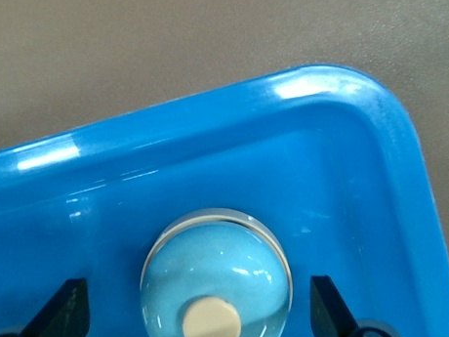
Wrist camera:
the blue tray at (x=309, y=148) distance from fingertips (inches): 3.0
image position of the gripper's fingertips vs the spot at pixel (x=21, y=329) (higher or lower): higher
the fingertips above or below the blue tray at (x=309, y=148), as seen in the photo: below
